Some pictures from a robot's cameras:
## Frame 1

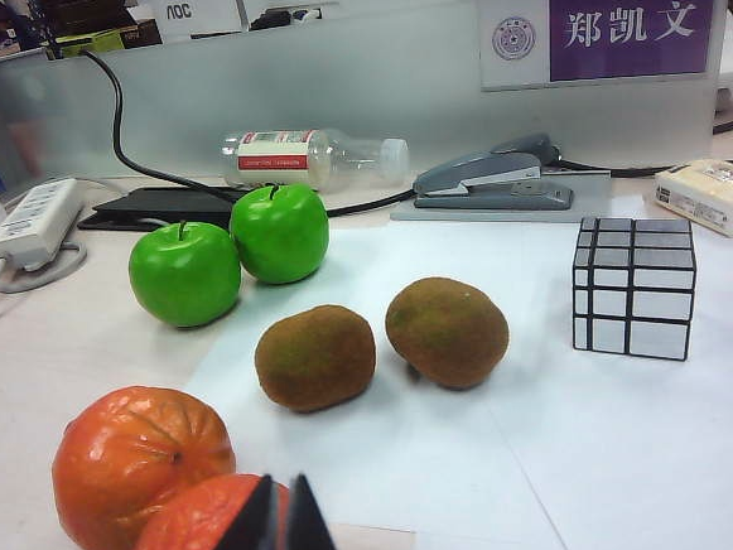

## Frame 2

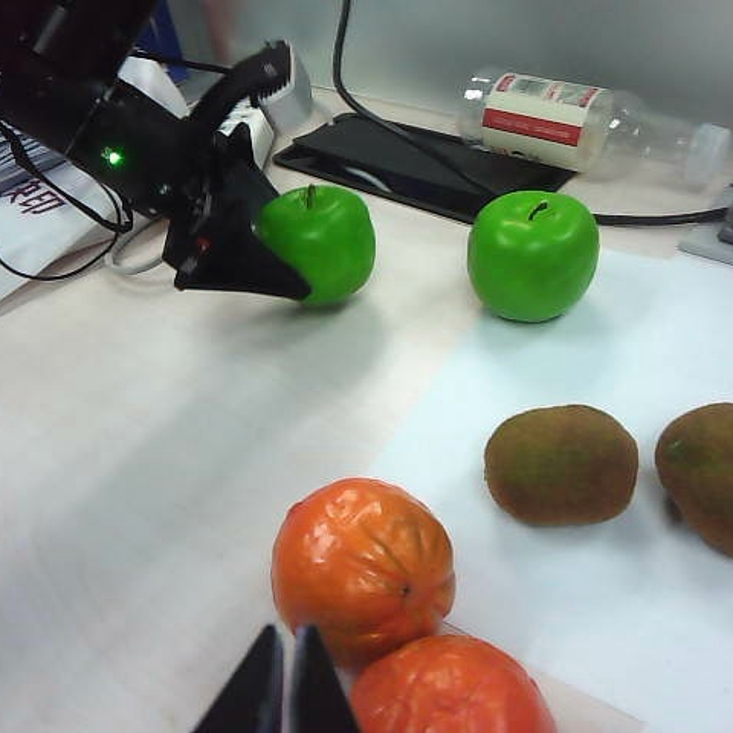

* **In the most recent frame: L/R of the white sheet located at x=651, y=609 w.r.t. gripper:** right
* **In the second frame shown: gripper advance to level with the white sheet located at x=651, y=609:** 14.5 centimetres
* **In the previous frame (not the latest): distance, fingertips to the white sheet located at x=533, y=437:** 22.6 centimetres
